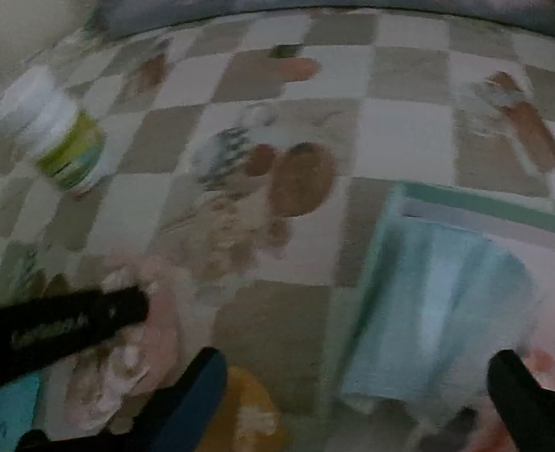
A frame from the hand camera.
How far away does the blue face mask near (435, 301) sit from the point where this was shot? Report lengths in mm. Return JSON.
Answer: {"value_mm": 132}
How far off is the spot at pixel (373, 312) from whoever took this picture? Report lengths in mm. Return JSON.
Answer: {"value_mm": 140}
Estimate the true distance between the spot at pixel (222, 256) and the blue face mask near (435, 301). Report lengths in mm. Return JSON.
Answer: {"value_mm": 121}
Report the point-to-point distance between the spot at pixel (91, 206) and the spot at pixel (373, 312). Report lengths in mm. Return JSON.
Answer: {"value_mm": 229}
